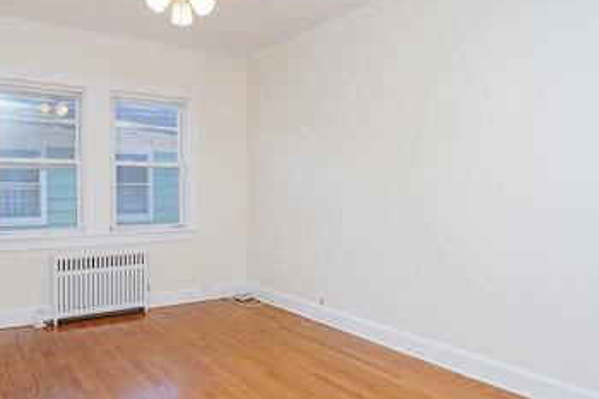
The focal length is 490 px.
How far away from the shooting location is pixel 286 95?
16.3 ft

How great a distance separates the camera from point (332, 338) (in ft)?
13.3

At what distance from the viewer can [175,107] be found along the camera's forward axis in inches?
206

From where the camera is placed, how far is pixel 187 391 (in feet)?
9.88

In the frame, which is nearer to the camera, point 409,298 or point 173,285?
point 409,298

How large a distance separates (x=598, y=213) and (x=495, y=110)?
85cm

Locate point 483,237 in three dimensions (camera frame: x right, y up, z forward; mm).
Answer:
(1179, -241, 3186)

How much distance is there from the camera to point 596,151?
2.64 m

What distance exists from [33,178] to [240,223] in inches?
85.2

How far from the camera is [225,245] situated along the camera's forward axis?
548 centimetres

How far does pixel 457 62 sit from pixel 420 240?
127cm

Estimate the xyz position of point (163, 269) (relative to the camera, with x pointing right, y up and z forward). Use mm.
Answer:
(-1427, -729, 5065)

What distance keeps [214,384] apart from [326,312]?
1.54m

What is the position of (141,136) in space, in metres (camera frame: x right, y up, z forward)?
(-1.66, 0.66, 5.04)

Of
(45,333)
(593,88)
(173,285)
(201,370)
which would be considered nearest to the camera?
(593,88)

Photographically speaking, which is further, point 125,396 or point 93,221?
point 93,221

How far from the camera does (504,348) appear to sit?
3093 millimetres

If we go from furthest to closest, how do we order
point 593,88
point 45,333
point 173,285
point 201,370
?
point 173,285 > point 45,333 > point 201,370 > point 593,88

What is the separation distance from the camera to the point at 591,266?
268cm

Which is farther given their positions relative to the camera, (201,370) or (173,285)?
(173,285)

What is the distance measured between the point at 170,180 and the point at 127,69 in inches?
48.1

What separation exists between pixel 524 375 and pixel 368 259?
1430 millimetres

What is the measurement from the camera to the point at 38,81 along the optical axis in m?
4.35
